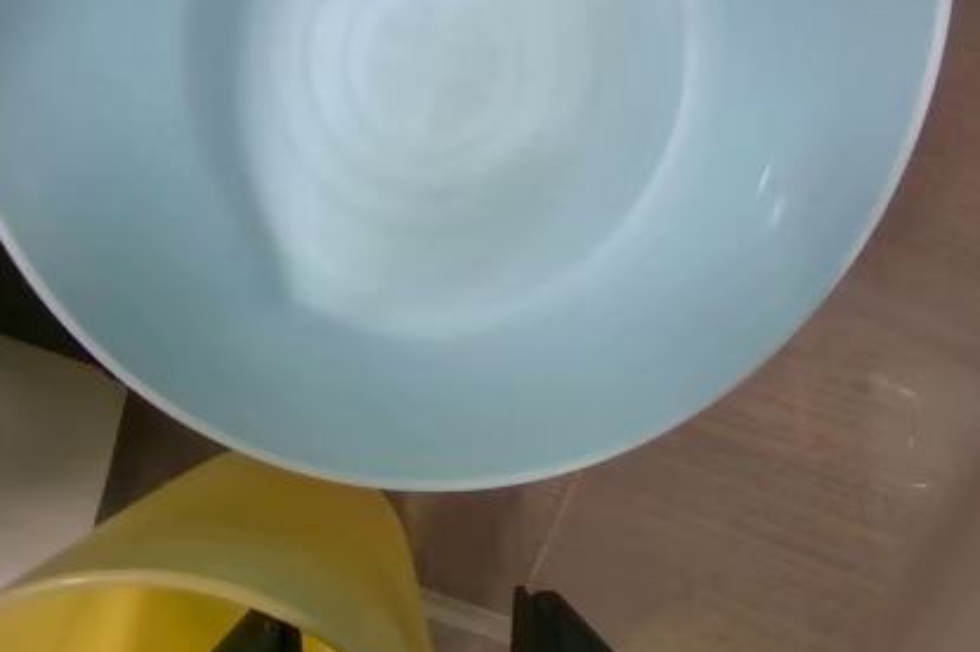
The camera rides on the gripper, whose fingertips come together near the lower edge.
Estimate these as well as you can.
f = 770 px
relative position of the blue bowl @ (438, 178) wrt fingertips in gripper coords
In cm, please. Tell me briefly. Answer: Should be 0.2 cm right, 4.1 cm up and 6.6 cm forward.
